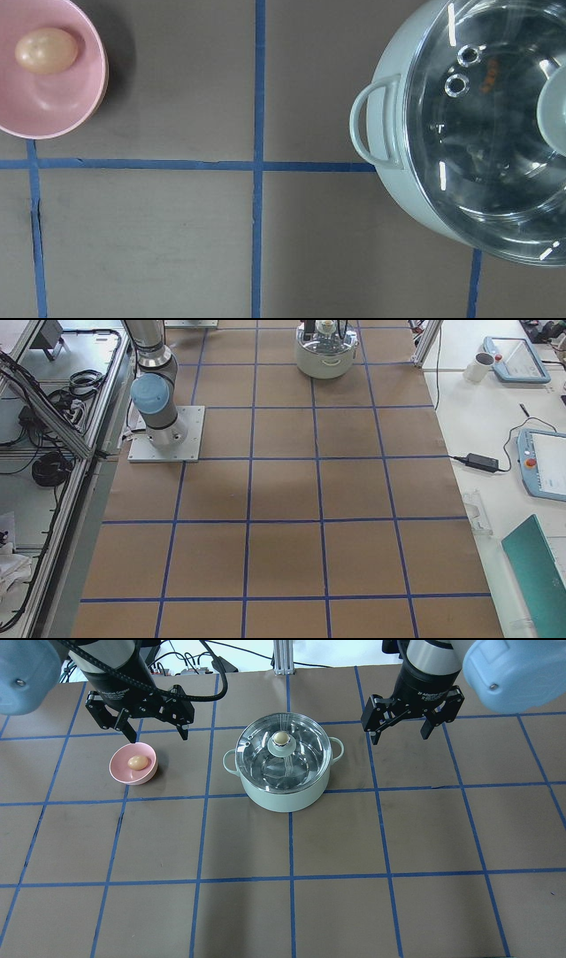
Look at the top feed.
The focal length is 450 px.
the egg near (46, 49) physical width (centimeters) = 6
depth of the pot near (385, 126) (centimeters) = 36
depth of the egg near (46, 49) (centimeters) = 44
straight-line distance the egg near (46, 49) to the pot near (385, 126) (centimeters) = 33
